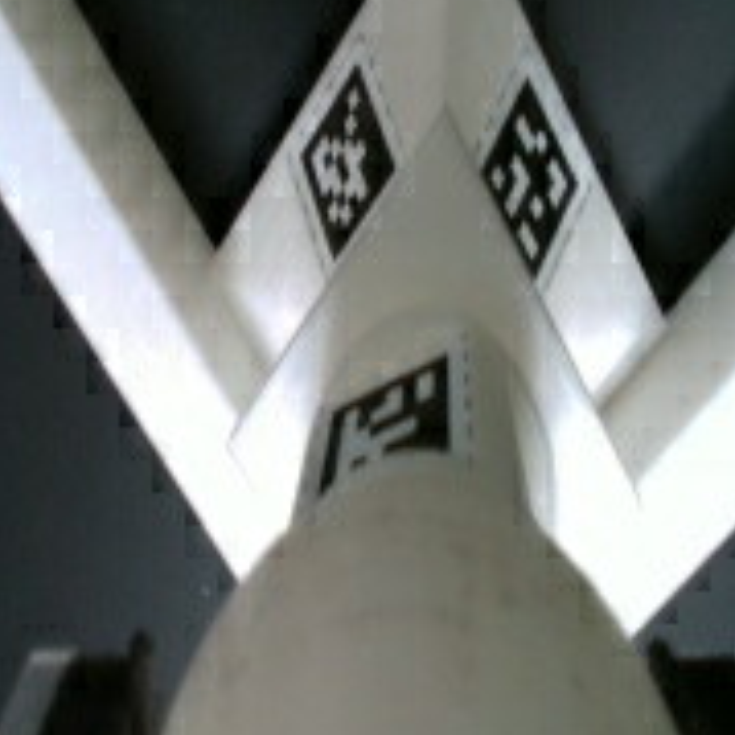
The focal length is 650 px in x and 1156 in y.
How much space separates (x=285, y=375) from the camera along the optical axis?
4.96 inches

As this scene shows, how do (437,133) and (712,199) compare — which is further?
(712,199)

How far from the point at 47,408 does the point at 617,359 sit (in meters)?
0.170

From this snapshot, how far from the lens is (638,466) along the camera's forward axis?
0.158m

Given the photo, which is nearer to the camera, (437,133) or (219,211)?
(437,133)

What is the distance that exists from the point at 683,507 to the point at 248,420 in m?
0.104

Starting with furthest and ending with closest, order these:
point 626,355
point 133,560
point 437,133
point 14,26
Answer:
point 133,560, point 626,355, point 14,26, point 437,133

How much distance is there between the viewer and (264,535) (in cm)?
17.2

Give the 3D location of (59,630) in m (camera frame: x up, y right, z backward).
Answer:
(-0.051, -0.107, -0.224)

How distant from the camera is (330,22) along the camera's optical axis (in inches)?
6.66

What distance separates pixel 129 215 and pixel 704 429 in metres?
0.141

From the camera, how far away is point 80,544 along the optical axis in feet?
0.706

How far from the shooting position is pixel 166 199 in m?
0.175

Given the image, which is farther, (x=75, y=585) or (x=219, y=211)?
(x=75, y=585)

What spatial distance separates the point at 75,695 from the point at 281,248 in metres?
0.096

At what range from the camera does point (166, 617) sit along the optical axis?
0.219 metres

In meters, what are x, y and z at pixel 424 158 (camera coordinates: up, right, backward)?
(0.021, 0.010, -0.114)

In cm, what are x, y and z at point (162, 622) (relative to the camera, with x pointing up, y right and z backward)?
(-4.8, -6.9, -21.9)

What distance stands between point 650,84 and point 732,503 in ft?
0.201

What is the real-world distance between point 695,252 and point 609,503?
7.4 centimetres

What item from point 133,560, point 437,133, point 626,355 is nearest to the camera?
point 437,133

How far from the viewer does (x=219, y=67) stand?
17.4 centimetres

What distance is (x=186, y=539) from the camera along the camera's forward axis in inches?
8.30
